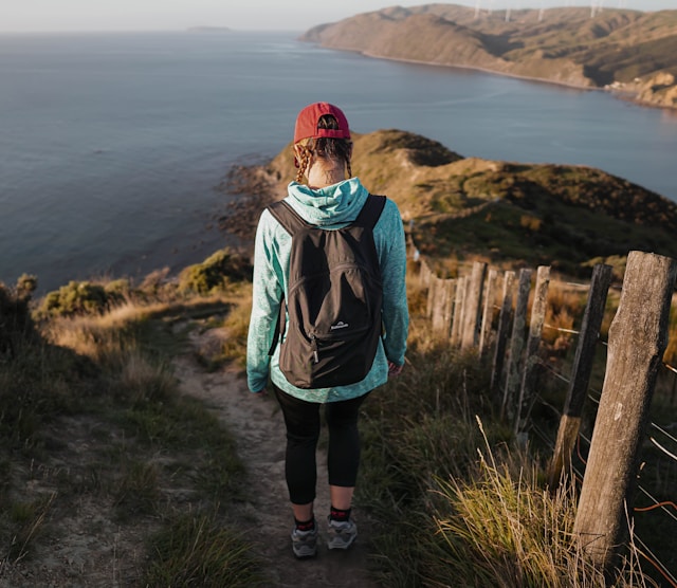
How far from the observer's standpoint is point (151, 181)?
2373 inches

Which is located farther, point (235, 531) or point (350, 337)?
point (235, 531)

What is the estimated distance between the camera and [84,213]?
48.8 meters

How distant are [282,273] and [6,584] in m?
1.95

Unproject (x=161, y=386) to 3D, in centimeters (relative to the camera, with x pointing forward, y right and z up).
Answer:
(546, -180, -94)

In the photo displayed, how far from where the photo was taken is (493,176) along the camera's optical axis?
134ft

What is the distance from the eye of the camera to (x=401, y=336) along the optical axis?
117 inches

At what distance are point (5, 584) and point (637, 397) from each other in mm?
2960

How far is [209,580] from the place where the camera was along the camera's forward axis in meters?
2.72

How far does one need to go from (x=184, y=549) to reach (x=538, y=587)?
72.7 inches

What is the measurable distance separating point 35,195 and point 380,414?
57479 mm

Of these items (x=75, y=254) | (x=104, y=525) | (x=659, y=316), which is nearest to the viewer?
(x=659, y=316)

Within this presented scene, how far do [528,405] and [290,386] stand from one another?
7.25 ft

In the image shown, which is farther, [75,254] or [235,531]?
[75,254]

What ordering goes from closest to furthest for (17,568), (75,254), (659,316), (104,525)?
(659,316) → (17,568) → (104,525) → (75,254)

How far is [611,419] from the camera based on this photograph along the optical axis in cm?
229

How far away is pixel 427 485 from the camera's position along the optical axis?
3555 mm

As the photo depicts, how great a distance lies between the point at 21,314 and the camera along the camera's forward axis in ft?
18.8

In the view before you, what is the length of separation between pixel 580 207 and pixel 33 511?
133 feet

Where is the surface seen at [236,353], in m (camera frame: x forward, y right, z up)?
(7.84, -1.49, -0.87)

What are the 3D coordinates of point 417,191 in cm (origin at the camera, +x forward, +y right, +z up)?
(3553, 521, 675)

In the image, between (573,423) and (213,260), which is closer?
(573,423)

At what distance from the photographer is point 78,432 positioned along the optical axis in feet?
14.2
